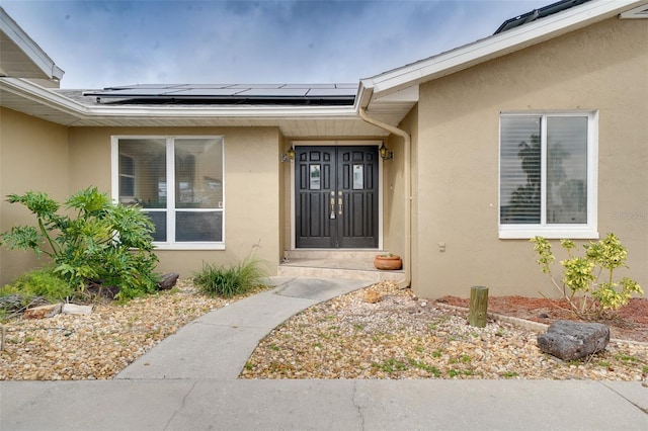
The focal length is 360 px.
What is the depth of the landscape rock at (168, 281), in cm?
585.7
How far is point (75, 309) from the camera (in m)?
4.566
